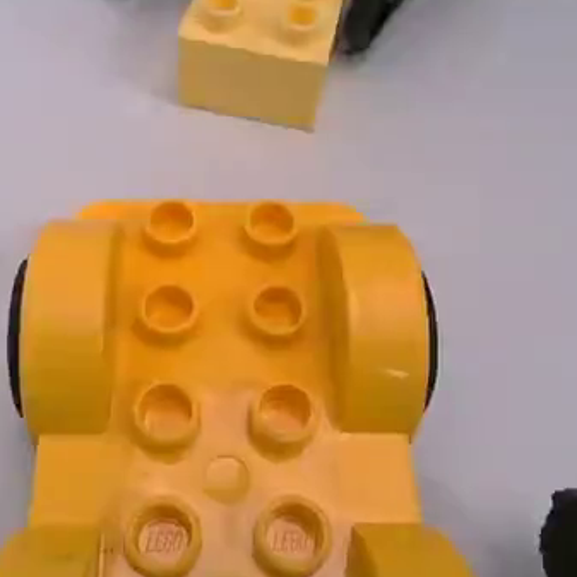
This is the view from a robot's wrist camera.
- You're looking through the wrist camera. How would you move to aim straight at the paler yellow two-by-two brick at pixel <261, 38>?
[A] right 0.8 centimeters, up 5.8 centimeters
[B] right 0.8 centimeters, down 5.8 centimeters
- A
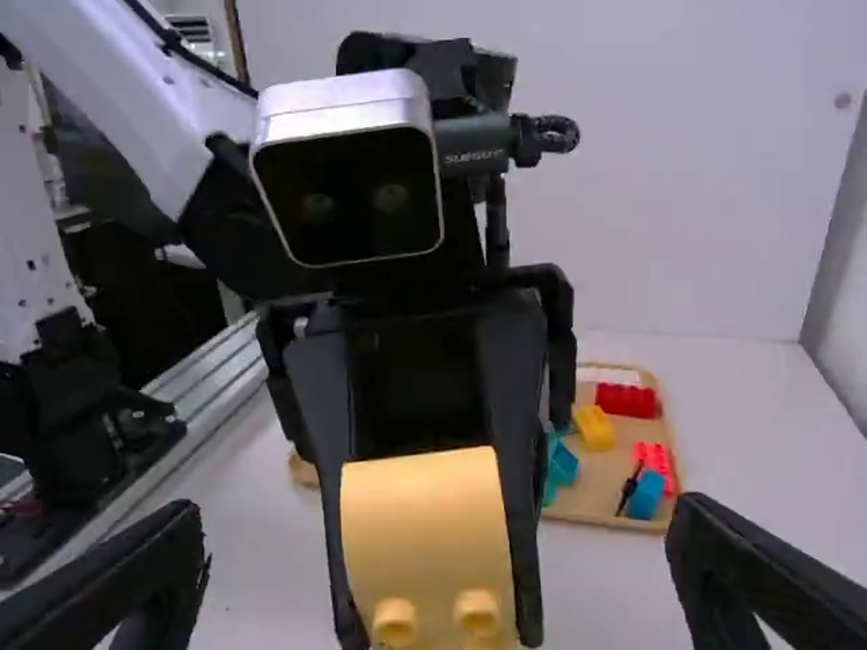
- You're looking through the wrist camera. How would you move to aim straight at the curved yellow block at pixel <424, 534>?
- Left 0.3 centimeters, down 0.6 centimeters
